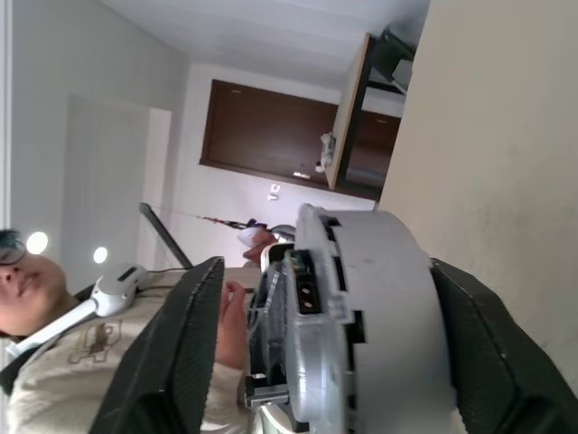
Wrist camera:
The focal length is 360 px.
Distance from camera to pixel 33,335: does it exceed 60 inches?
A: No
B: Yes
A
Distance from camera to pixel 439,382: does it exceed 5 inches?
A: Yes
B: No
B
Distance from camera to pixel 161,337: does it exceed 2 inches?
A: No
B: Yes
B
Distance from camera to pixel 401,400: does it exceed 7.4 inches?
A: Yes
B: No
B
Distance from camera to pixel 463,348: does it exceed 7 inches?
A: No
B: Yes
A
Distance from camera to pixel 346,387: does it exceed 8 inches?
A: No
B: Yes
A
